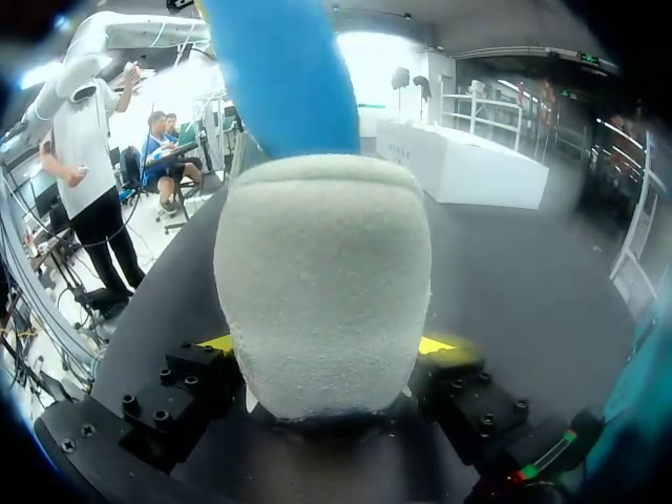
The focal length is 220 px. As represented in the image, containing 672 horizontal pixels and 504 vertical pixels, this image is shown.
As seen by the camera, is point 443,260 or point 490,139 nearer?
point 443,260

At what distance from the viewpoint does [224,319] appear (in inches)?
5.92

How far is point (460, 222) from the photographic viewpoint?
0.854ft

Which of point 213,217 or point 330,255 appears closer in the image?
point 330,255

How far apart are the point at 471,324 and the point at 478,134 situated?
4474 mm

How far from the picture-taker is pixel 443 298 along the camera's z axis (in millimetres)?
160

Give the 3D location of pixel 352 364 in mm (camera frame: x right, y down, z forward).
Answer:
(7, 34, 61)

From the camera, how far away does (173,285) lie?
179mm

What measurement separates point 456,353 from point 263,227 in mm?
83

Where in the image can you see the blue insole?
[285, 85]

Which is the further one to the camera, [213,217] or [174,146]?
[174,146]

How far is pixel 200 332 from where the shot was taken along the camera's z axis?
139mm

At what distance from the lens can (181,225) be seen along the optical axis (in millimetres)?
1791

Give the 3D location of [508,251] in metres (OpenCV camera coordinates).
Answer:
(0.219, -0.002, 0.205)

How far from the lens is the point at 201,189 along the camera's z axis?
1.658m

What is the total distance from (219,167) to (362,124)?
61.85 inches

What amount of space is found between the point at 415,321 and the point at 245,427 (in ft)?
0.356

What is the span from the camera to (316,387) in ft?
0.203
